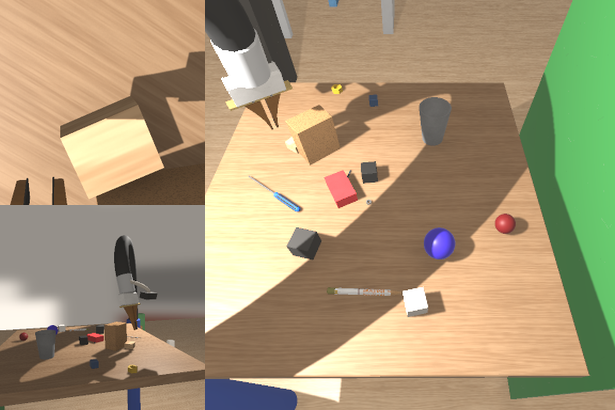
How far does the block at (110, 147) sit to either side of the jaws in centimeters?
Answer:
3.0 right
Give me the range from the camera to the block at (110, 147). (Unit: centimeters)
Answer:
18.4
